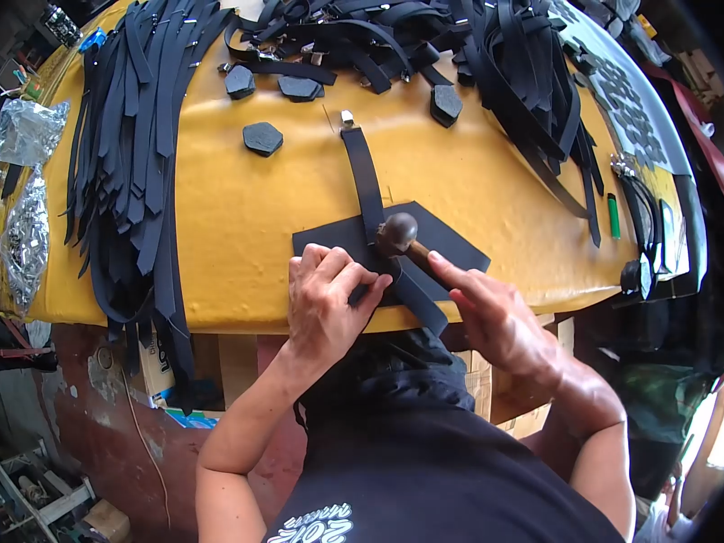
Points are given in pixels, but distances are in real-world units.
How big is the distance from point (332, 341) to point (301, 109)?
0.28 meters

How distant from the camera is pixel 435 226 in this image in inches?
12.33

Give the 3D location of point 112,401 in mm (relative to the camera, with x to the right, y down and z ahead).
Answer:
(-1316, 697, 905)

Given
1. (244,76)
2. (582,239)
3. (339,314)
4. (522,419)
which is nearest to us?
(339,314)

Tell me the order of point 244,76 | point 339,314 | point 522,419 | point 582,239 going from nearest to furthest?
point 339,314, point 244,76, point 582,239, point 522,419

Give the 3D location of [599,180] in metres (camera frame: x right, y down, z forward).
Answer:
(0.409, -0.155, 0.326)

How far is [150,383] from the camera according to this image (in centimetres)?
74.7

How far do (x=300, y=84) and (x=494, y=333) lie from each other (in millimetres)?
360

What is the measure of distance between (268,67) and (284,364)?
39.5 centimetres

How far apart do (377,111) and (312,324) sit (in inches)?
10.60

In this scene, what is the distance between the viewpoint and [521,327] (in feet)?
0.69

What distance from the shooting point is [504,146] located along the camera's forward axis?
12.87 inches

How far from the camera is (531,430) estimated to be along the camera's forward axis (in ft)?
2.85

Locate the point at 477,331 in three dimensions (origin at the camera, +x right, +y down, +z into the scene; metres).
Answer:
(0.104, 0.053, 0.231)

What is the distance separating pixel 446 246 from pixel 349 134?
17.4 centimetres

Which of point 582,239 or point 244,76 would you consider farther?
point 582,239

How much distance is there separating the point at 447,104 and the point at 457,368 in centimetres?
43.2

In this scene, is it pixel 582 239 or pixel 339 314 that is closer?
pixel 339 314

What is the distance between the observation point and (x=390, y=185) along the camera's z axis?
12.28 inches

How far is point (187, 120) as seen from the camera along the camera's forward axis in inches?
11.51

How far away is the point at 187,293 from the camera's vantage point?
11.37 inches

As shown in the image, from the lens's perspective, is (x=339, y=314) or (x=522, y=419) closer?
(x=339, y=314)

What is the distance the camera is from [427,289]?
0.31m
